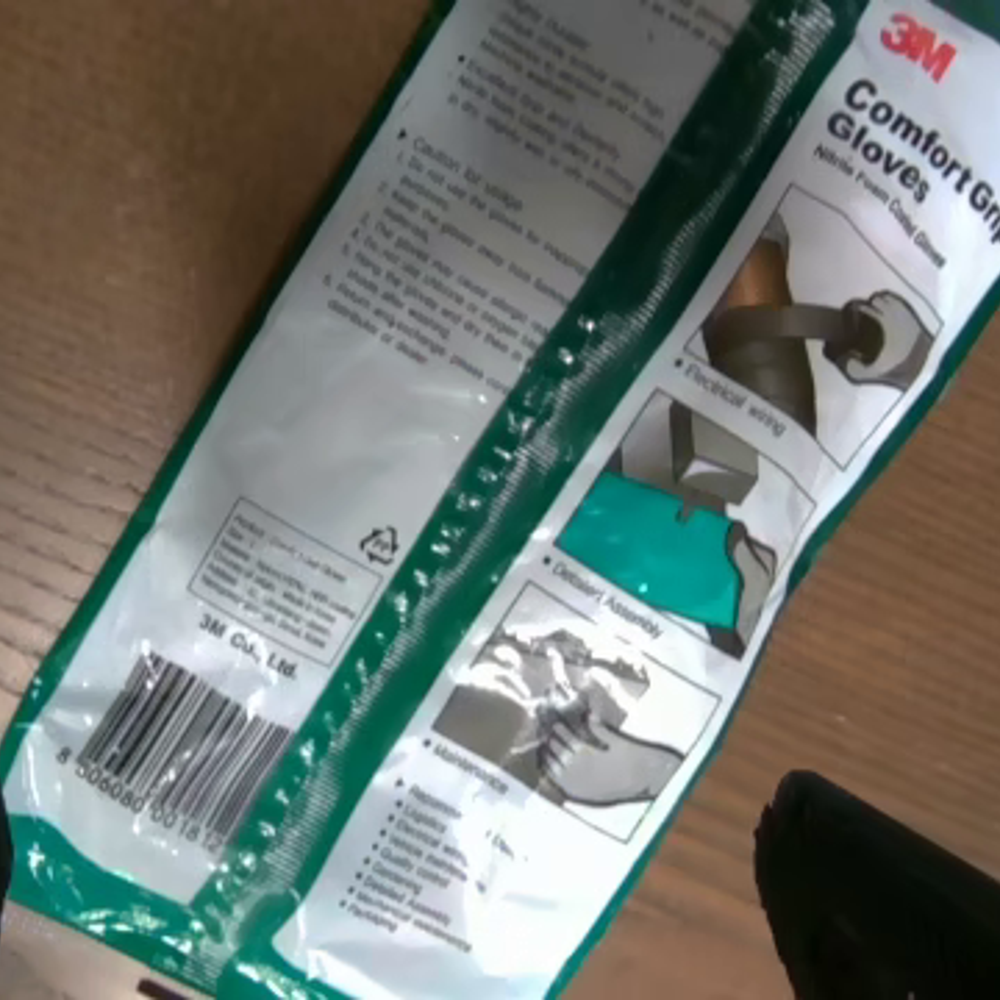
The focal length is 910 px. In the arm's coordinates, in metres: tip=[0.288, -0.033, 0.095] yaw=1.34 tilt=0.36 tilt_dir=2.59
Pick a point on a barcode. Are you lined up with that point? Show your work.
Barcode: at (179, 754)
Where the gripper would land: (322, 610)
Gap right in the image ≈ -0.030 m
Gap up in the image ≈ -0.032 m
Image right, in the arm's axes = (cos(yaw), sin(yaw)) = (cos(1.34), sin(1.34)) = (0.229, 0.973)
Image up, in the arm's axes = (-sin(yaw), cos(yaw)) = (-0.973, 0.229)
Move = gap right * image right + gap up * image up = -0.030 * (0.229, 0.973) + (-0.032) * (-0.973, 0.229) = (0.024, -0.037) m
New position = tip + move = (0.288, -0.033) + (0.024, -0.037) = (0.312, -0.070) m
Distance to move = sqrt(0.024^2 + (-0.037)^2) = 0.044 m
Lined up (within 0.02 m)? 0.044 >= 0.02, so no
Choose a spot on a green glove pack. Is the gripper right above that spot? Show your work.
Green glove pack: at (690, 212)
Where the gripper would land: (322, 610)
Gap right in the image ≈ 0.072 m
Gap up in the image ≈ 0.081 m
Image right, in the arm's axes = (cos(yaw), sin(yaw)) = (cos(1.34), sin(1.34)) = (0.229, 0.973)
Image up, in the arm's axes = (-sin(yaw), cos(yaw)) = (-0.973, 0.229)
Move = gap right * image right + gap up * image up = 0.072 * (0.229, 0.973) + 0.081 * (-0.973, 0.229) = (-0.062, 0.089) m
New position = tip + move = (0.288, -0.033) + (-0.062, 0.089) = (0.226, 0.056) m
Distance to move = sqrt((-0.062)^2 + 0.089^2) = 0.108 m
Lined up (within 0.02 m)? 0.108 >= 0.02, so no
